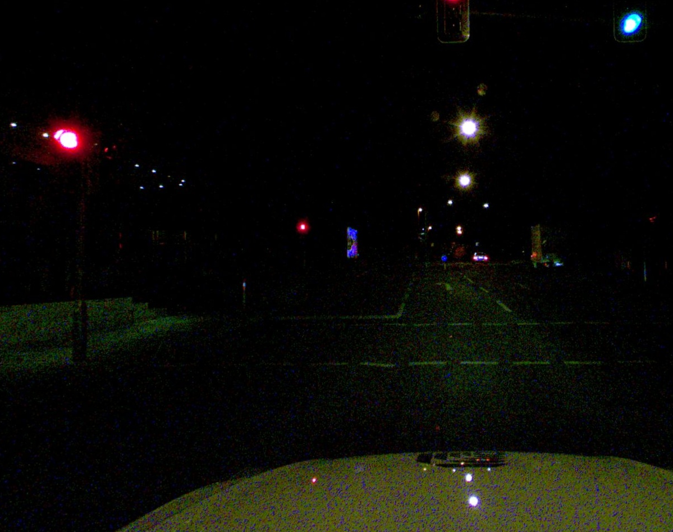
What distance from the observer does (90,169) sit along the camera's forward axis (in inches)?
345

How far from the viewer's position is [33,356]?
8.78 metres

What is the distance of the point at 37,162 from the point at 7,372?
3.65 meters

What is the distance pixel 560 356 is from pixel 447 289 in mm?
13455

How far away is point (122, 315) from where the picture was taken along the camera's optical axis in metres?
12.0

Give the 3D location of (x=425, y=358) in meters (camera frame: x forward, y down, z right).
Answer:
(7.55, 1.28, 1.28)

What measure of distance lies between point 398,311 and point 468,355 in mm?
6001

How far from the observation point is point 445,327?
10.6 metres

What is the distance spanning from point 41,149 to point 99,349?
10.8 feet

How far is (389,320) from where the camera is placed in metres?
12.0

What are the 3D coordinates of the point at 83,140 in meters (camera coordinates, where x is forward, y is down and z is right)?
(8.46, -1.74, -3.39)

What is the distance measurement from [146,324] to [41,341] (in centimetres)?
228

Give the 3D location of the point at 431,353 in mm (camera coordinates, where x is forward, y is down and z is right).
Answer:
(7999, 1287, 1442)

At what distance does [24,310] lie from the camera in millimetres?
9733

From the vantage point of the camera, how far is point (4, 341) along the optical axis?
30.7 feet

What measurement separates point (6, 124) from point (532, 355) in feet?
25.3

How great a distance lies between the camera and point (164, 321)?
12445 mm

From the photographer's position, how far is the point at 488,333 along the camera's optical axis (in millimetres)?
9765
